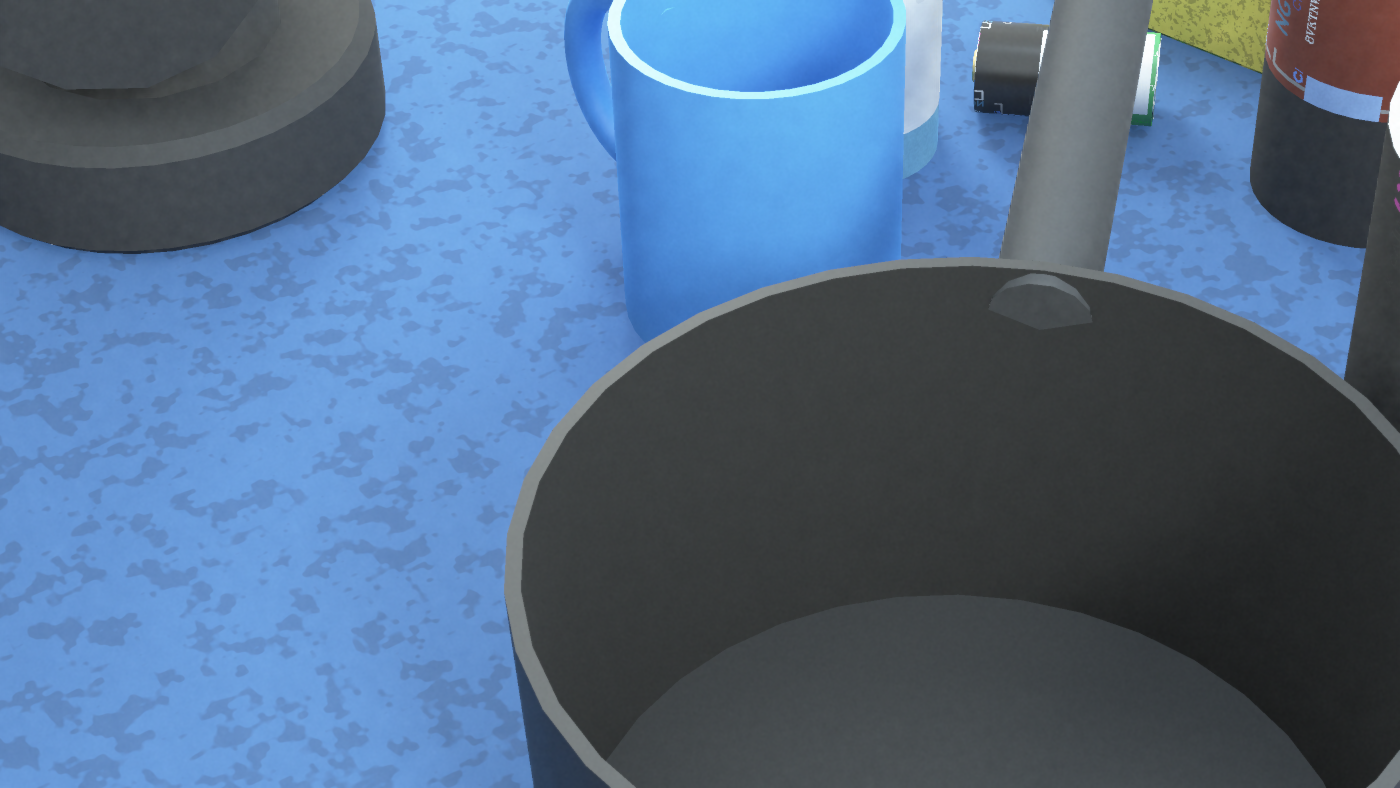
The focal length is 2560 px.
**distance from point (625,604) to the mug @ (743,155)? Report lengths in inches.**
~4.8 in.

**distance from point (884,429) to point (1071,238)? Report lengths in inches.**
~2.3 in.

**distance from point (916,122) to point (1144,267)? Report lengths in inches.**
~2.9 in.

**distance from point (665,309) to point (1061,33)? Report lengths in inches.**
~5.1 in.

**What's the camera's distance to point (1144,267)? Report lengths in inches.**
~26.5 in.

